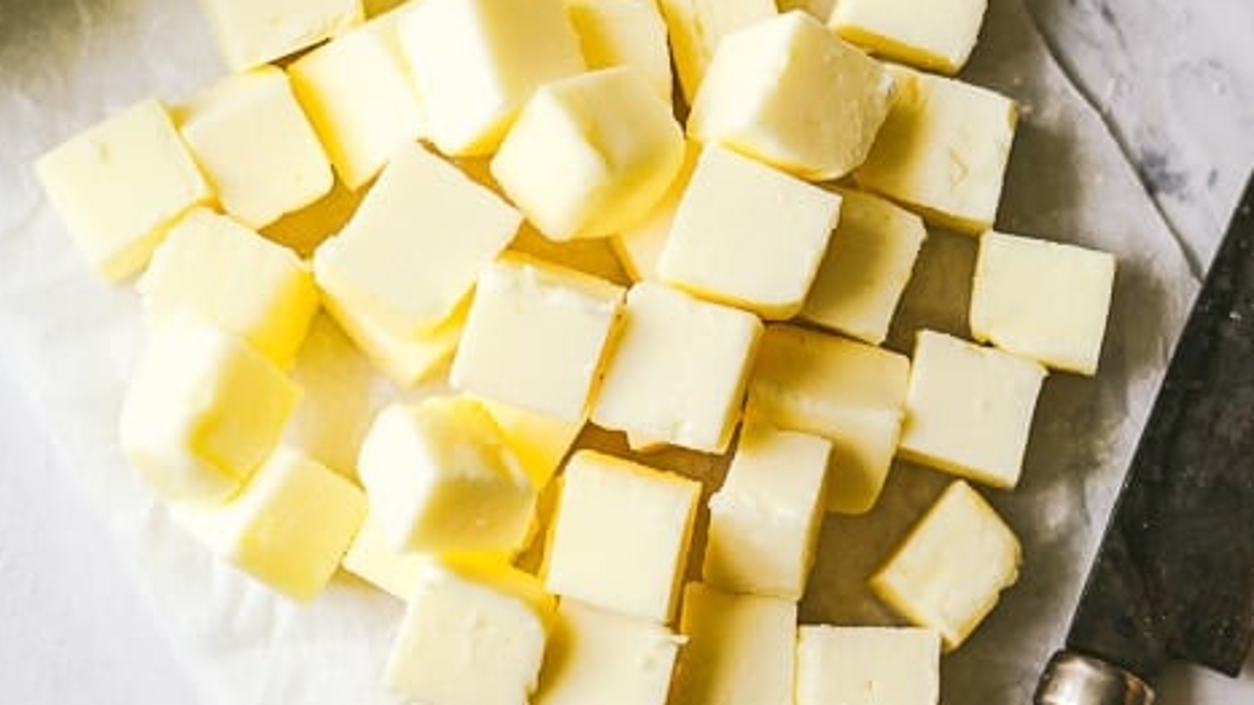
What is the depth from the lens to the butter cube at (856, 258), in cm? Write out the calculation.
Edges: (889, 202), (841, 336)
True span across the view ≈ 2.1 cm
Apparent span = √((889 − 841)² + (336 − 202)²) = 142 px
Focal length ≈ 4210 px
Distance = focal length × true span ÷ apparent span = 4210 × 2.1 ÷ 142 = 62.3 cm
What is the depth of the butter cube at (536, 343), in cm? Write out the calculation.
Edges: (541, 265), (496, 415)
True span across the view ≈ 2.2 cm
Apparent span = √((541 − 496)² + (415 − 265)²) = 157 px
Distance = focal length × true span ÷ apparent span = 4210 × 2.2 ÷ 157 = 59.0 cm
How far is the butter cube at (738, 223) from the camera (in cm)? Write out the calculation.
Edges: (674, 209), (822, 265)
True span across the view ≈ 2.2 cm
Apparent span = √((822 − 674)² + (265 − 209)²) = 158 px
Distance = focal length × true span ÷ apparent span = 4210 × 2.2 ÷ 158 = 58.6 cm
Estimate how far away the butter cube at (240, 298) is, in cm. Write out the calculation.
Edges: (153, 254), (315, 318)
True span across the view ≈ 2.5 cm
Apparent span = √((315 − 153)² + (318 − 254)²) = 174 px
Distance = focal length × true span ÷ apparent span = 4210 × 2.5 ÷ 174 = 60.5 cm
